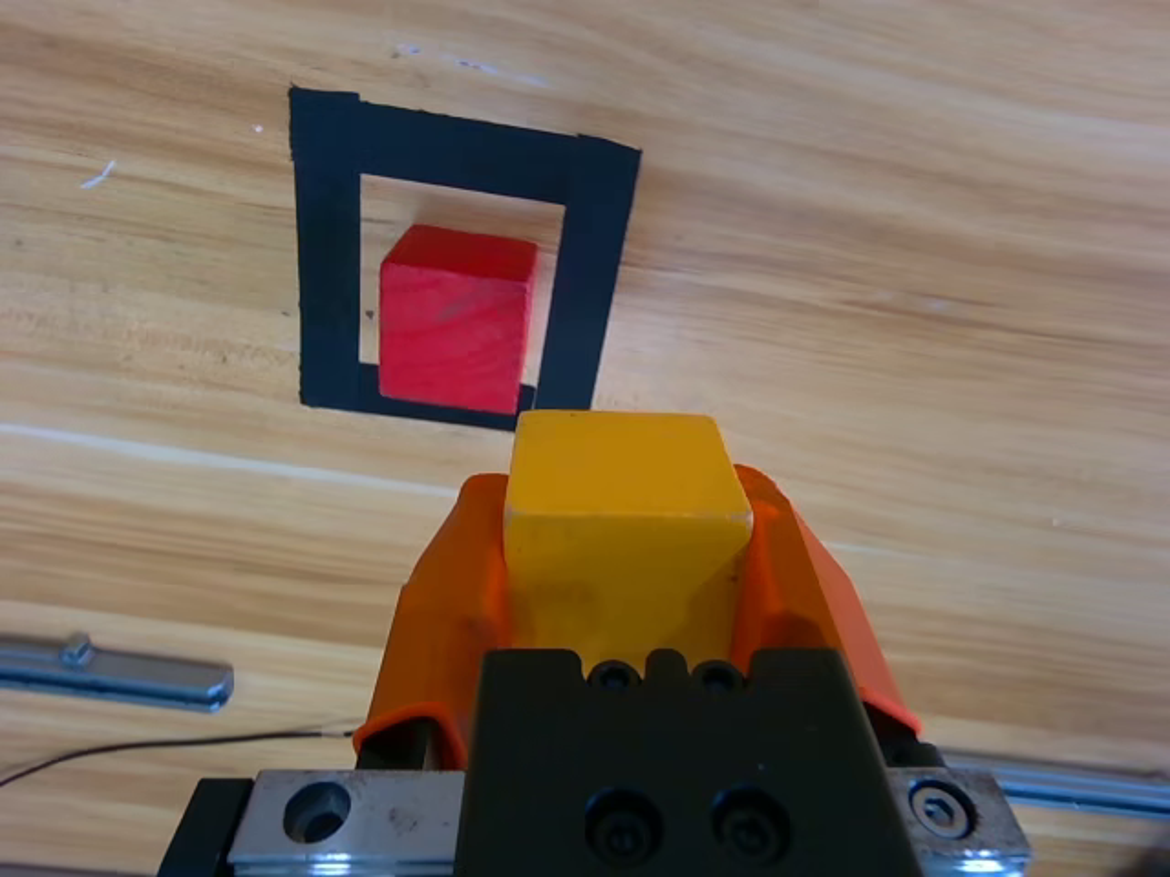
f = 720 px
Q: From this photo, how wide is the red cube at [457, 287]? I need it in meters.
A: About 0.040 m.
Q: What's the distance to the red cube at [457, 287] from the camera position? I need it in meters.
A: About 0.189 m.
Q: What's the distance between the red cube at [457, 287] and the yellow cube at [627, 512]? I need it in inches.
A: About 3.9 in.
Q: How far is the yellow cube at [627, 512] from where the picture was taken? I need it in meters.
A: About 0.117 m.
